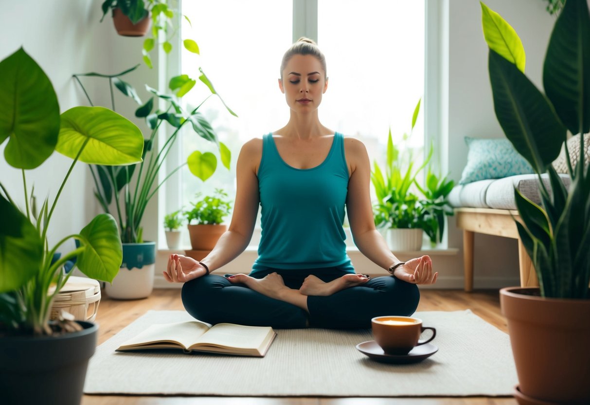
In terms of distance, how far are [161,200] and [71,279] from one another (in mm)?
1430

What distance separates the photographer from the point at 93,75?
2.95 metres

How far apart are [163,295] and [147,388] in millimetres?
1796

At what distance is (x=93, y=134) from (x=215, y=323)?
0.95 m

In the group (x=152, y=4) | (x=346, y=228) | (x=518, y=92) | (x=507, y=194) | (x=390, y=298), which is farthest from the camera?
(x=346, y=228)

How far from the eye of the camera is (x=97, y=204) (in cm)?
325

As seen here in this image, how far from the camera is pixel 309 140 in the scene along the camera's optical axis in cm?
232

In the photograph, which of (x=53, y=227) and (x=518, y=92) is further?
(x=53, y=227)

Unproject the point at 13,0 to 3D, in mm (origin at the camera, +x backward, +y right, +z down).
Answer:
(-2254, -1151, -827)

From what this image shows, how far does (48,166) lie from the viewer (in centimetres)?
258

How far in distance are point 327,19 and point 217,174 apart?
4.07 ft

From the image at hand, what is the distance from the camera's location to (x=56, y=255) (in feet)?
6.94

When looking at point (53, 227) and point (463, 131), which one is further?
point (463, 131)

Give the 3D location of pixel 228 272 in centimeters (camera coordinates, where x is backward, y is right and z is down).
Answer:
(-334, -40, 43)

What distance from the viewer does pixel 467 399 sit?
1.23 metres

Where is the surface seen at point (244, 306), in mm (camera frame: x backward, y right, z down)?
(-1917, -176, 362)

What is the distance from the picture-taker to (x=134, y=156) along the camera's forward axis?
1277mm

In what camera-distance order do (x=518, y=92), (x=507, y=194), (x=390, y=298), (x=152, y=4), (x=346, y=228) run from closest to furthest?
(x=518, y=92), (x=390, y=298), (x=507, y=194), (x=152, y=4), (x=346, y=228)

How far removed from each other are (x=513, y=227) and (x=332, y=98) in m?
1.63

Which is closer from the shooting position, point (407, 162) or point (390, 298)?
point (390, 298)

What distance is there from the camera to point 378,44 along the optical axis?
142 inches

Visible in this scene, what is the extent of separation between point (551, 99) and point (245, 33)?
2.81 m

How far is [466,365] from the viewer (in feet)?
4.87
